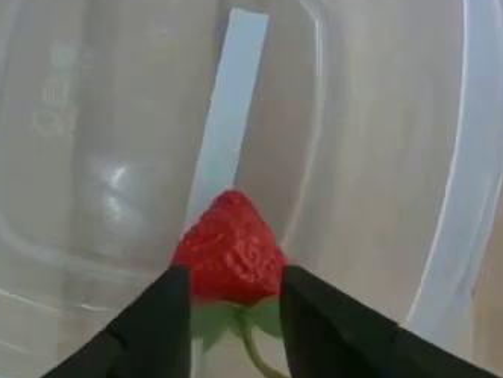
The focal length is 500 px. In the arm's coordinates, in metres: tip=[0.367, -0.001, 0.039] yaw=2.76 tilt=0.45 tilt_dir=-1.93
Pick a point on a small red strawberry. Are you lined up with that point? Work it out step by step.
Small red strawberry: at (231, 255)
Where the gripper would land: (244, 283)
Offset right in the image ≈ -0.003 m
Offset up in the image ≈ 0.006 m
Image right, in the arm's axes = (cos(yaw), sin(yaw)) = (cos(2.76), sin(2.76)) = (-0.928, 0.372)
Image up, in the arm's axes = (-sin(yaw), cos(yaw)) = (-0.372, -0.928)
Move = offset right × image right + offset up × image up = -0.003 × (-0.928, 0.372) + 0.006 × (-0.372, -0.928) = (0.001, -0.007) m
Goal = tip + move = (0.367, -0.001) + (0.001, -0.007) = (0.368, -0.008) m
Distance to move = √(0.001² + (-0.007)²) = 0.007 m
Lined up (within 0.02 m)? 0.007 < 0.02, so yes
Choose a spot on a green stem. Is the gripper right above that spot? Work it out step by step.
Green stem: at (274, 377)
Where the gripper would land: (244, 283)
Offset right in the image ≈ 0.012 m
Offset up in the image ≈ -0.031 m
Image right, in the arm's axes = (cos(yaw), sin(yaw)) = (cos(2.76), sin(2.76)) = (-0.928, 0.372)
Image up, in the arm's axes = (-sin(yaw), cos(yaw)) = (-0.372, -0.928)
Move = offset right × image right + offset up × image up = 0.012 × (-0.928, 0.372) + (-0.031) × (-0.372, -0.928) = (0.000, 0.033) m
Goal = tip + move = (0.367, -0.001) + (0.000, 0.033) = (0.367, 0.032) m
Distance to move = √(0.000² + 0.033²) = 0.033 m
Lined up (within 0.02 m)? 0.033 ≥ 0.02, so no
